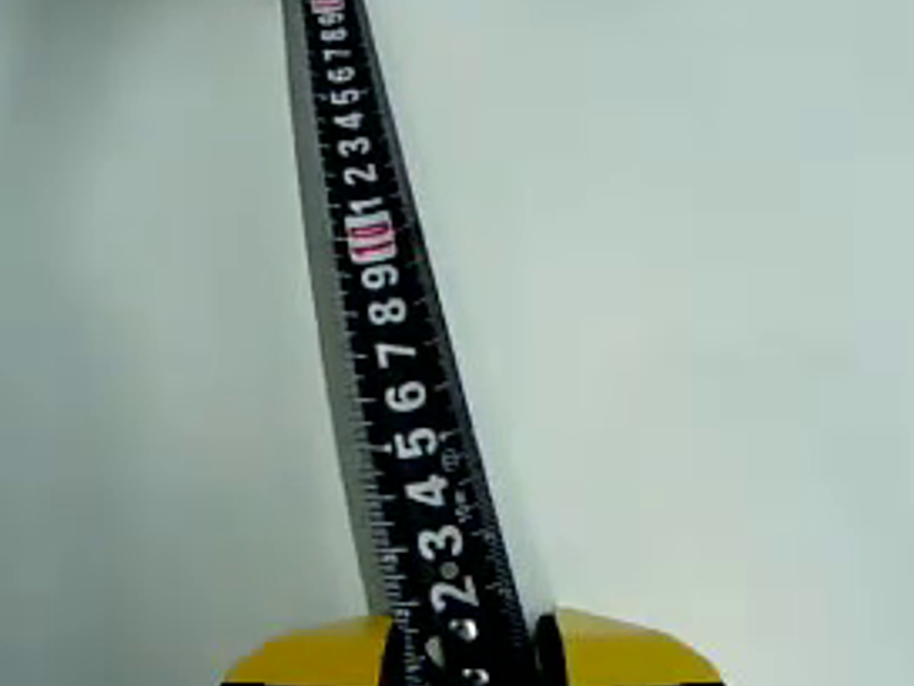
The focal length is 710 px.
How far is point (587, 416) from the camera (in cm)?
14.9
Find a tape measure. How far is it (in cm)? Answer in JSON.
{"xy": [413, 466], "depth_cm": 13.5}
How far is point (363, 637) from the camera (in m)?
0.095
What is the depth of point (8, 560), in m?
0.132
